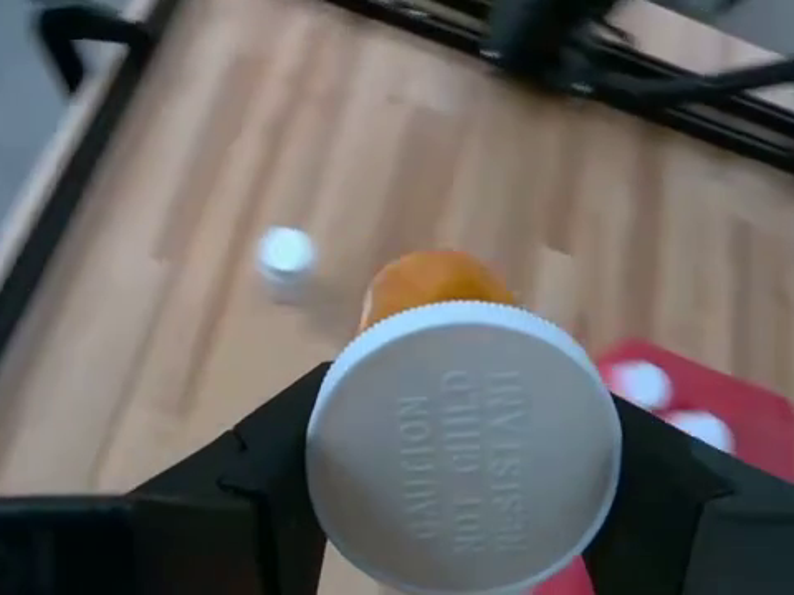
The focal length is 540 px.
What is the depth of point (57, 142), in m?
0.45
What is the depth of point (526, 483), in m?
0.07
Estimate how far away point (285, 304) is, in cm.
45.7
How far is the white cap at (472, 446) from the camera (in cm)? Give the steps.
Physical size ≈ 4.5 cm
Edge pixels: (306, 453), (618, 441)
Size in pixels = √((618 − 306)² + (453 − 441)²) = 312 px
Depth = focal length × physical size / size in pixels = 540 × 4.5 / 312 = 7.8 cm
